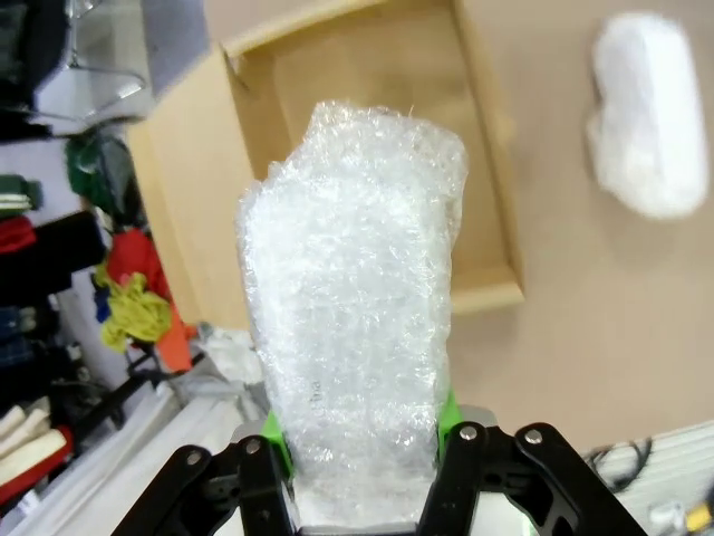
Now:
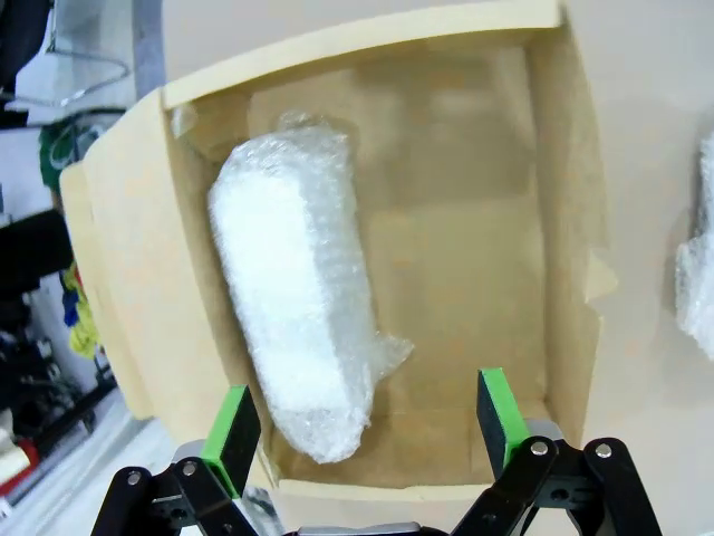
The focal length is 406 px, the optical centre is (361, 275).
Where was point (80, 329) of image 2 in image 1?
[112, 323]
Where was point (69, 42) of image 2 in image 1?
[85, 60]
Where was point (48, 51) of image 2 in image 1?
[71, 66]
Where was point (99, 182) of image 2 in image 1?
[167, 125]
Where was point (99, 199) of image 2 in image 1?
[166, 138]
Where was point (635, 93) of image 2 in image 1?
[536, 28]
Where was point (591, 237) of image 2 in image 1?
[494, 105]
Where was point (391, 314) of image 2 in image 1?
hidden
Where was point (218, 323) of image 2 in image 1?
hidden
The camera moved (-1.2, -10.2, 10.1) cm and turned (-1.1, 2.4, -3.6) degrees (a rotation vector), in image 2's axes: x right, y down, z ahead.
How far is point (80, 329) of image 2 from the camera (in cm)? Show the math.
In image 1: (112, 323)
Lens distortion: too large to triangulate
Estimated depth ~ 123.3 cm
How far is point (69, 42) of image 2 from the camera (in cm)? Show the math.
In image 1: (85, 60)
Lens distortion: too large to triangulate
Estimated depth ~ 122.9 cm
